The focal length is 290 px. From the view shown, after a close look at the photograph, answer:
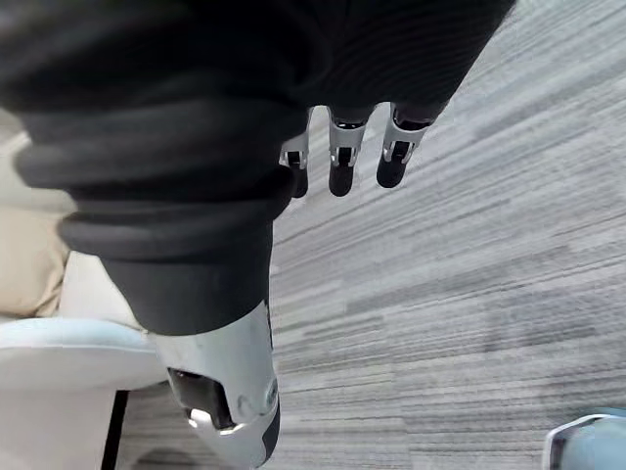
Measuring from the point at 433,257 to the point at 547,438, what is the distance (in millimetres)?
344

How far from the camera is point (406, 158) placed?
161 millimetres

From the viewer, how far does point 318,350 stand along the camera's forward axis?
2.390ft

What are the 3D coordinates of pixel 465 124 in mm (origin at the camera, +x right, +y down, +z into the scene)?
(381, -287, 702)

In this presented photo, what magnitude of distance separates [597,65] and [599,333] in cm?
52.7

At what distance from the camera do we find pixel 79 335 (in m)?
0.62

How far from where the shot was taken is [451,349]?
1.832ft

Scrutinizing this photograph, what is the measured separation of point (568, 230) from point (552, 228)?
0.077 ft

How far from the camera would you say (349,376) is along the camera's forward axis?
0.66m

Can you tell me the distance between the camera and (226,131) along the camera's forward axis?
0.152 feet

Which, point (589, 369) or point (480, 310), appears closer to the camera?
point (589, 369)

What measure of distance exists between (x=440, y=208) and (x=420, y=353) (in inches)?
12.58

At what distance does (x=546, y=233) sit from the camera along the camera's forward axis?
530 mm

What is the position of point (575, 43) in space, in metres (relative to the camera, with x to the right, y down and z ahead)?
(0.577, -0.430, 0.610)

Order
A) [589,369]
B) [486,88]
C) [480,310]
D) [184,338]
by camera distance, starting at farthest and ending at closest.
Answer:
[486,88] > [480,310] > [589,369] > [184,338]

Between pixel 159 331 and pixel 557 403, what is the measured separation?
0.61 m

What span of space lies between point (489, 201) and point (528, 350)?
0.950 feet

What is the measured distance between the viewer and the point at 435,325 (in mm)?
587

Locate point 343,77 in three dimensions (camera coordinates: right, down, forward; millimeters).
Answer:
(9, -38, 67)

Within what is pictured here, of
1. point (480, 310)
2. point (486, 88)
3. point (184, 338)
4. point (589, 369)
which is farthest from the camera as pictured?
point (486, 88)

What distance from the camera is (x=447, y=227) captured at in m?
0.64

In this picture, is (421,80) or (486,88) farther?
(486,88)
